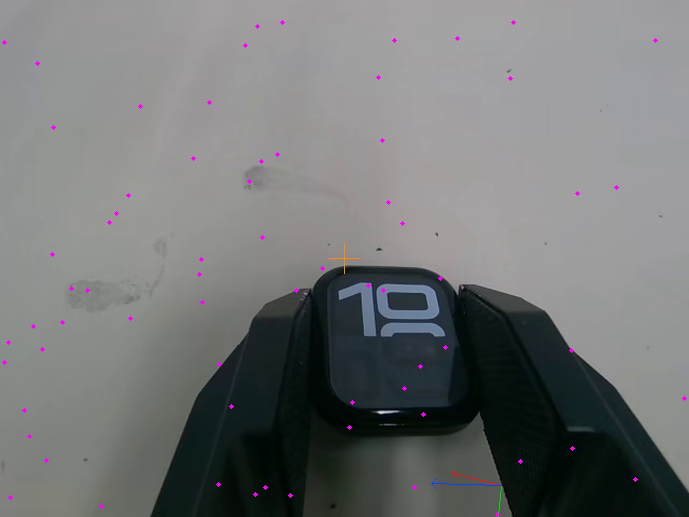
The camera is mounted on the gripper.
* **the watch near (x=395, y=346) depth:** 89 millimeters
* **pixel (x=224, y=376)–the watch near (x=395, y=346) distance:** 38 millimeters
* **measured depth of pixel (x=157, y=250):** 111 millimeters
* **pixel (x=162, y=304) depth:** 104 millimeters
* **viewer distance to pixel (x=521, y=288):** 110 millimeters
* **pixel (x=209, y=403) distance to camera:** 62 millimeters
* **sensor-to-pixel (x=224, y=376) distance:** 66 millimeters
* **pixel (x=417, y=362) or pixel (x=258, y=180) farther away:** Pixel (x=258, y=180)
